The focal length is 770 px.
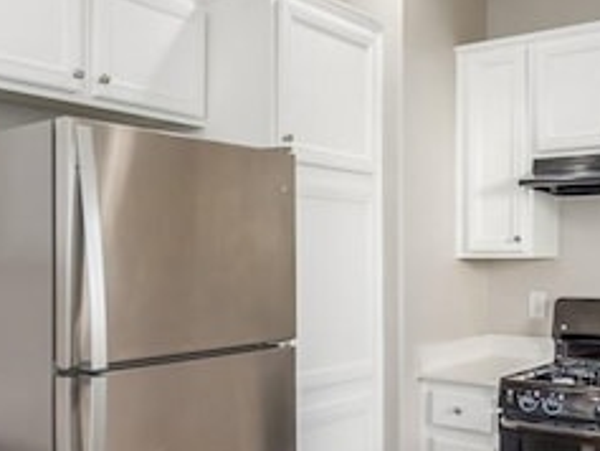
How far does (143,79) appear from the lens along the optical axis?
8.39 ft

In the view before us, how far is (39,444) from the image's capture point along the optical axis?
172 cm

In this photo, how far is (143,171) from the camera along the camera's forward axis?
1818 mm

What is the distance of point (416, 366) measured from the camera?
3.09 meters

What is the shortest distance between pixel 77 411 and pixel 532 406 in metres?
1.70

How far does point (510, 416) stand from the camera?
2.78 metres

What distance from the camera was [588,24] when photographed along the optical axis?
3.14m

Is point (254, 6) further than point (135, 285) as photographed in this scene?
Yes

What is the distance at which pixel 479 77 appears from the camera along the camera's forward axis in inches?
132

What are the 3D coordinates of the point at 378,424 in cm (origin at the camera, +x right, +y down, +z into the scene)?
(31, 77, 294)

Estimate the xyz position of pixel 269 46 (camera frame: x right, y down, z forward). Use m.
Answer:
(-0.10, -0.59, 2.59)

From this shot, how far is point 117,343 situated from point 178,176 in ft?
1.42

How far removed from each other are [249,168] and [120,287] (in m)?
0.53

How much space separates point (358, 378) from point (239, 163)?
1.15 meters

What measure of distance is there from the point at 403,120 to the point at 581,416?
1293 millimetres

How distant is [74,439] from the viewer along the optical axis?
167 cm

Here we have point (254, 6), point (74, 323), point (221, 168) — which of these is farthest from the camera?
point (254, 6)

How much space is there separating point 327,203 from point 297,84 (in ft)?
1.41

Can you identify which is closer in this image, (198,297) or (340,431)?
(198,297)

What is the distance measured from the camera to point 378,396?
295 centimetres

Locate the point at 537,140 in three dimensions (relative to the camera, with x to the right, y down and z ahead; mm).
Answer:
(990, -349, 3163)

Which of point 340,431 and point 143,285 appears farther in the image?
point 340,431

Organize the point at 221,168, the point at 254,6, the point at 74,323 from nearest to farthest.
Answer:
the point at 74,323 → the point at 221,168 → the point at 254,6
